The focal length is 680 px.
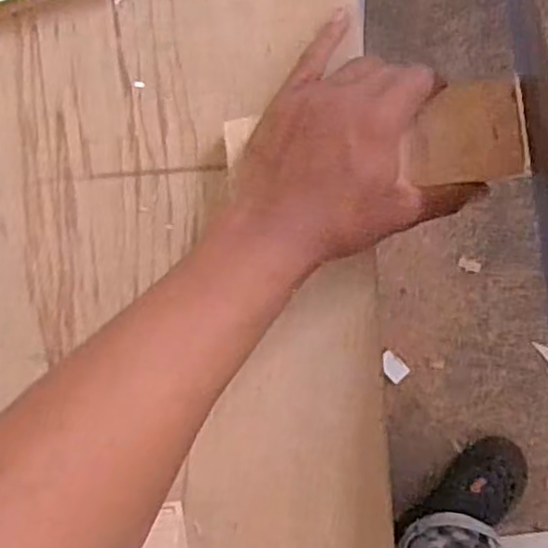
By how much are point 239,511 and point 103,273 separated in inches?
6.72

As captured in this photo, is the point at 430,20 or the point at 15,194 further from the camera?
the point at 430,20

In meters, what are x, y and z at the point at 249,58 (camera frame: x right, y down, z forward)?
(-0.014, -0.137, 0.430)

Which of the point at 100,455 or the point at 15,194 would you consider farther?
the point at 15,194

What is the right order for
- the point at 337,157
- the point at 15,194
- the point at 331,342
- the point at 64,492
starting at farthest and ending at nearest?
the point at 15,194 → the point at 331,342 → the point at 337,157 → the point at 64,492

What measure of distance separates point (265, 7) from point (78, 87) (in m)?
0.131

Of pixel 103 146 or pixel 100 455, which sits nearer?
pixel 100 455

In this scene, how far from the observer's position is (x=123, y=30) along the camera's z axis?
0.450m

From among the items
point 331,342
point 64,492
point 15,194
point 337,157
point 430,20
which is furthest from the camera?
point 430,20

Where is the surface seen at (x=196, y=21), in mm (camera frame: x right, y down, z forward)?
(-48, -162, 439)

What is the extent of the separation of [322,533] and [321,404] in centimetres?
7.9

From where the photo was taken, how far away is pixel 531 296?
112.0 centimetres

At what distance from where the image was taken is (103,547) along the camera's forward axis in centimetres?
26.1

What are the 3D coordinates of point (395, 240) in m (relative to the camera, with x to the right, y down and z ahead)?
(0.214, -0.059, 1.169)

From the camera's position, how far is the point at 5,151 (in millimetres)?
465

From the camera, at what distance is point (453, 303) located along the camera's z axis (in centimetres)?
116.6

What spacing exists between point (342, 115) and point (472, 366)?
878 millimetres

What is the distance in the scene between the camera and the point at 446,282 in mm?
1167

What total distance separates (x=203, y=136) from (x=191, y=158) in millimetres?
16

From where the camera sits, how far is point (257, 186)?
1.245ft

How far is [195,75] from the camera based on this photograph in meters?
0.440

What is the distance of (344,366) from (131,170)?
18.4 centimetres

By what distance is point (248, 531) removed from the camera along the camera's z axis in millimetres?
436
